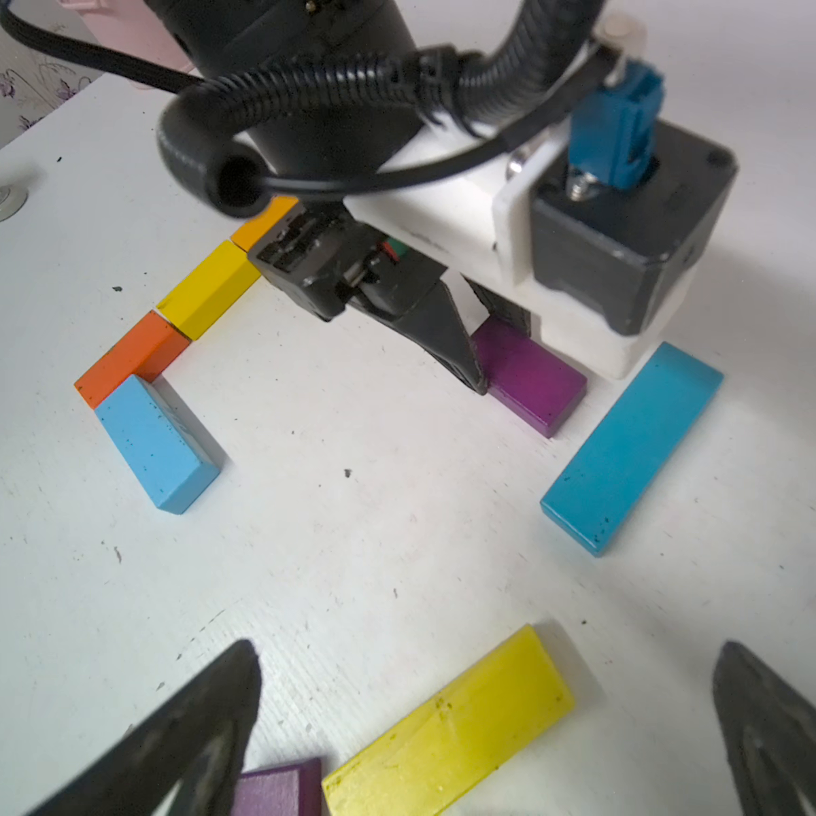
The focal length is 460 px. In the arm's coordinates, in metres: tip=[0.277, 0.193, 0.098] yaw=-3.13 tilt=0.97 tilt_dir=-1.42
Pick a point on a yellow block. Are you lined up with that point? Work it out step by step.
Yellow block: at (442, 749)
Where the gripper would land, going straight down: (519, 669)
Error right in the image ~ -0.027 m
Error up in the image ~ -0.023 m
Image right, in the arm's axes = (cos(yaw), sin(yaw)) = (cos(-3.13), sin(-3.13)) = (-1.000, -0.012)
Image up, in the arm's axes = (-sin(yaw), cos(yaw)) = (0.012, -1.000)
Move = error right * image right + error up * image up = -0.027 * (-1.000, -0.012) + (-0.023) * (0.012, -1.000) = (0.027, 0.023) m
New position = tip + move = (0.277, 0.193) + (0.027, 0.023) = (0.304, 0.216) m
Length of the move = sqrt(0.027**2 + 0.023**2) = 0.035 m
Lined up (within 0.02 m)? 0.035 >= 0.02, so no
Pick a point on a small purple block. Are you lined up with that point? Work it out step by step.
Small purple block: at (537, 383)
Where the gripper would land, going straight down: (519, 669)
Error right in the image ~ 0.013 m
Error up in the image ~ 0.109 m
Image right, in the arm's axes = (cos(yaw), sin(yaw)) = (cos(-3.13), sin(-3.13)) = (-1.000, -0.012)
Image up, in the arm's axes = (-sin(yaw), cos(yaw)) = (0.012, -1.000)
Move = error right * image right + error up * image up = 0.013 * (-1.000, -0.012) + 0.109 * (0.012, -1.000) = (-0.012, -0.109) m
New position = tip + move = (0.277, 0.193) + (-0.012, -0.109) = (0.265, 0.084) m
Length of the move = sqrt((-0.012)**2 + (-0.109)**2) = 0.110 m
Lined up (within 0.02 m)? 0.110 >= 0.02, so no
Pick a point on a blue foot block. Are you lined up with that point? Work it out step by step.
Blue foot block: at (610, 471)
Where the gripper would land, going straight down: (519, 669)
Error right in the image ~ 0.041 m
Error up in the image ~ 0.068 m
Image right, in the arm's axes = (cos(yaw), sin(yaw)) = (cos(-3.13), sin(-3.13)) = (-1.000, -0.012)
Image up, in the arm's axes = (-sin(yaw), cos(yaw)) = (0.012, -1.000)
Move = error right * image right + error up * image up = 0.041 * (-1.000, -0.012) + 0.068 * (0.012, -1.000) = (-0.040, -0.068) m
New position = tip + move = (0.277, 0.193) + (-0.040, -0.068) = (0.237, 0.125) m
Length of the move = sqrt((-0.040)**2 + (-0.068)**2) = 0.079 m
Lined up (within 0.02 m)? 0.079 >= 0.02, so no
